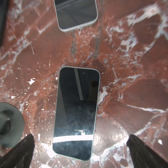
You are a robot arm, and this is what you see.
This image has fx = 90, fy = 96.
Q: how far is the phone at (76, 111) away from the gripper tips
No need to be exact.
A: 3in.
